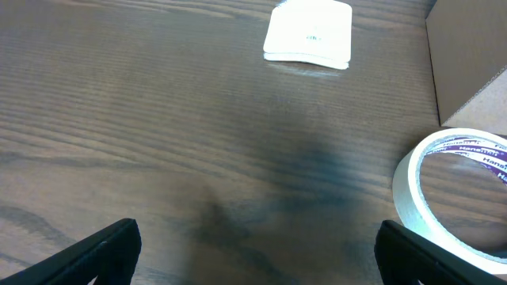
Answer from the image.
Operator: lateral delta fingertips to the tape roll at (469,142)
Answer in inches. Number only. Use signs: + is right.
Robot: 5.9
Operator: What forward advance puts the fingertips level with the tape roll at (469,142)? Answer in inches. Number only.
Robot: 3.5
